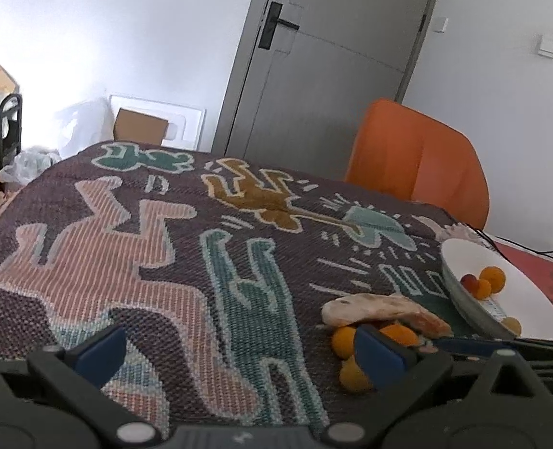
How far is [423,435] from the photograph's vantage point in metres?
0.06

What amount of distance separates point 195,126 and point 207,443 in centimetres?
170.1

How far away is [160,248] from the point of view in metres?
0.29

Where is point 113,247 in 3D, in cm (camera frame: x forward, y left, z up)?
(26.7, 13.0, -1.8)

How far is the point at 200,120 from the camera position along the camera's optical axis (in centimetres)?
162.9

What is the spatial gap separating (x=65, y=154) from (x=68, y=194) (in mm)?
1302

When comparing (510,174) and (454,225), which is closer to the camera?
(454,225)

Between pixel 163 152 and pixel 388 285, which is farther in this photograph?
pixel 163 152

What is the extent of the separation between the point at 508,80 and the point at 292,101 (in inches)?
40.10

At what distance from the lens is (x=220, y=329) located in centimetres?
23.0

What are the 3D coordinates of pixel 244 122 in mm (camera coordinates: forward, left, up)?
(1694, 151, 500)

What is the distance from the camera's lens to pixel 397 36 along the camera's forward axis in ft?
5.25

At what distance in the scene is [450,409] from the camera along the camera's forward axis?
0.204ft

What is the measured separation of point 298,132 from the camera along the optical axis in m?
1.77

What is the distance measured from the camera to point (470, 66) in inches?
50.64

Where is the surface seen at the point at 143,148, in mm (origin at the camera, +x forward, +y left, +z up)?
(468, 183, 109)

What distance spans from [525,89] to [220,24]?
4.275ft

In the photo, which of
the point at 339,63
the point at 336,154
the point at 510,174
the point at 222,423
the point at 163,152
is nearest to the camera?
the point at 222,423

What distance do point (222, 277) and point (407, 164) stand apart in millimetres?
738

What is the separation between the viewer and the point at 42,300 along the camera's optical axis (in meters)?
0.19

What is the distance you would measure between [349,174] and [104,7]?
54.14 inches

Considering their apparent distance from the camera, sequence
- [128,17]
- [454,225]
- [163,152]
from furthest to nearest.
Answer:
1. [128,17]
2. [454,225]
3. [163,152]

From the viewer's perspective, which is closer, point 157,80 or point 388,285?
point 388,285
